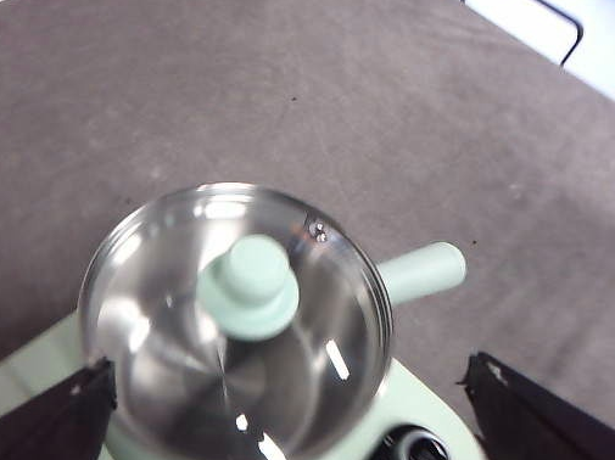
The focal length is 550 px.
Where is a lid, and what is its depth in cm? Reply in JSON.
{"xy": [238, 319], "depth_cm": 25.4}
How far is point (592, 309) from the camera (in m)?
0.518
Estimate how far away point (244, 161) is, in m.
0.533
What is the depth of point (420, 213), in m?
0.543
